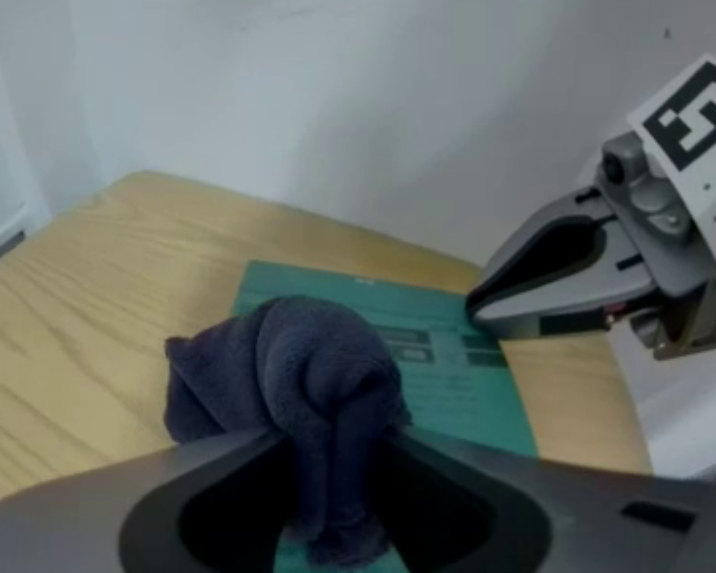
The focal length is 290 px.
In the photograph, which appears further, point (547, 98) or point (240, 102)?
point (240, 102)

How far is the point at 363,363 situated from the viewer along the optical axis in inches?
3.80

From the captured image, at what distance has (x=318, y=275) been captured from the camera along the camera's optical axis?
0.630 ft

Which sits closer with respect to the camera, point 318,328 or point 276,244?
point 318,328

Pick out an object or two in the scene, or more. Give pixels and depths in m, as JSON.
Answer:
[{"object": "dark cloth", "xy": [289, 377], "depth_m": 0.095}, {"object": "teal book", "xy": [457, 369], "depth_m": 0.166}]

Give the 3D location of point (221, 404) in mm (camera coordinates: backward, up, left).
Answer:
(-101, -46, 51)

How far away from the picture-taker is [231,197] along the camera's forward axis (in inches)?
12.17

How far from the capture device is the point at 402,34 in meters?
0.193

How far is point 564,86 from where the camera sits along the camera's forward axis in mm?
191

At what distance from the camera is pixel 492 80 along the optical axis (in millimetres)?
204

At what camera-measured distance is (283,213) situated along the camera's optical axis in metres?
0.310

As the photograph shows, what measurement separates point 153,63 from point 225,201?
180 millimetres

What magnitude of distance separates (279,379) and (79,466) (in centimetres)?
13.3

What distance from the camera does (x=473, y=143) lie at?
0.795 ft

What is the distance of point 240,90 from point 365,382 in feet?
0.961

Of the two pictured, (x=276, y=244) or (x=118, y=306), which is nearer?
(x=118, y=306)

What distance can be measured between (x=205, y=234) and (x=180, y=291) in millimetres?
76

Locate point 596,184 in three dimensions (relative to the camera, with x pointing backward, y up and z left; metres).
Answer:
(-0.156, 0.064, -0.152)
